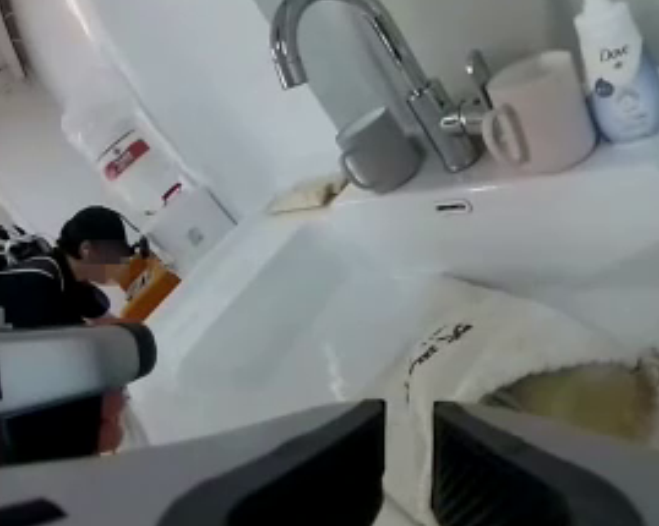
distance from the faucet located at <429, 111> to point <383, 307> - 283 mm
farther one between the faucet located at <429, 111> and point <224, 30> - point <224, 30>
deeper of point <248, 204> and point <351, 358> - point <248, 204>
point <229, 204>/point <319, 179> farther from lens - point <229, 204>
point <383, 307> vs point <554, 287> nearer - point <554, 287>
